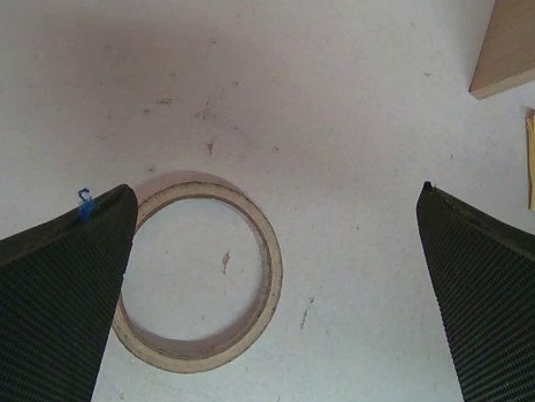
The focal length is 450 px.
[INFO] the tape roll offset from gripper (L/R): 1.8 inches left
